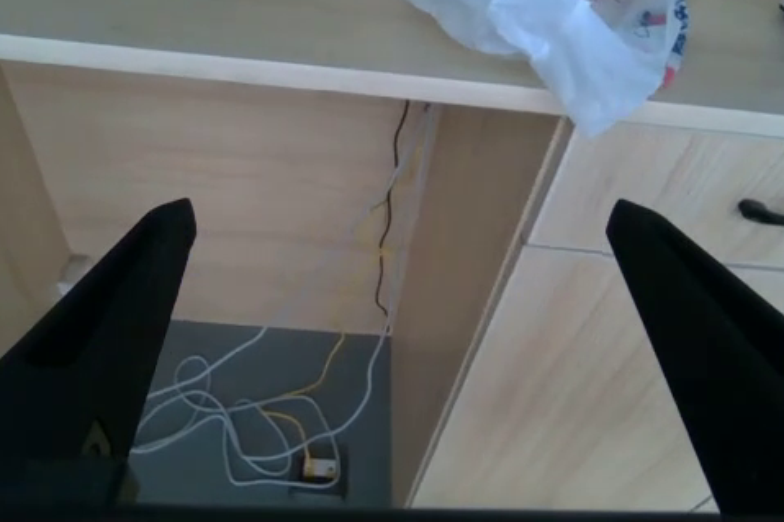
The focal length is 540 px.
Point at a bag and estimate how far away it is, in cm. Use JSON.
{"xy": [598, 31], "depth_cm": 30.8}
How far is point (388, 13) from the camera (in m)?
0.45
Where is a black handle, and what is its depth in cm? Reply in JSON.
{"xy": [771, 218], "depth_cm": 43.2}
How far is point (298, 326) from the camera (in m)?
1.28
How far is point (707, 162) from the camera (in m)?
0.41
